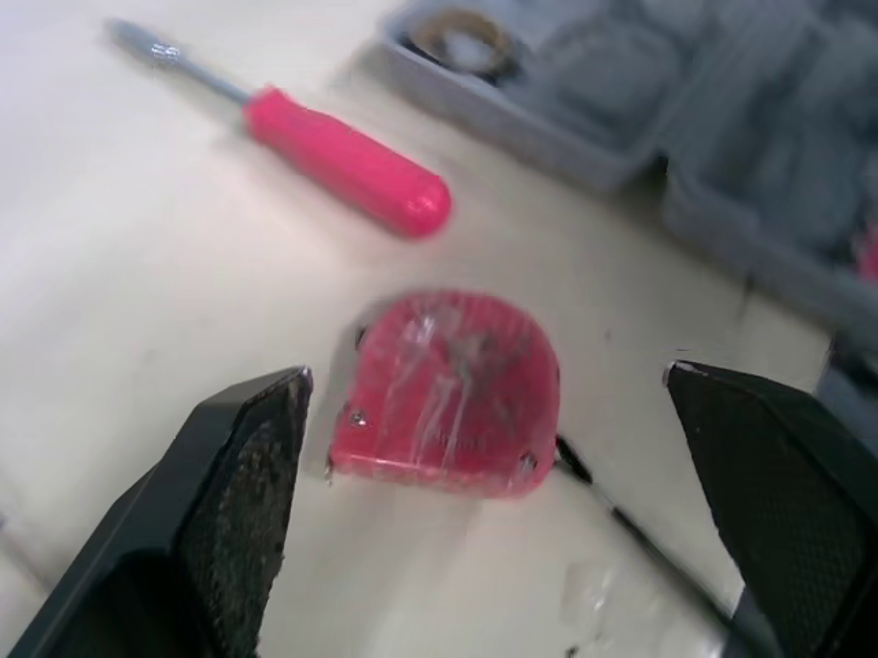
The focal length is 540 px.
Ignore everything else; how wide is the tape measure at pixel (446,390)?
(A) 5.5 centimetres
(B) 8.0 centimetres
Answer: A
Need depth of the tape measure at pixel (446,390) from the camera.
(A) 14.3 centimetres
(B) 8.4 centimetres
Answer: A
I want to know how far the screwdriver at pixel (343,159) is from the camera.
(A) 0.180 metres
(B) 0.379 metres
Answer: A
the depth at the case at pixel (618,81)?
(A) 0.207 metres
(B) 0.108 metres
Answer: A
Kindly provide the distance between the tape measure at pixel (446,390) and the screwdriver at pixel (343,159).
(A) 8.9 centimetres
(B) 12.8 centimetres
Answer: A
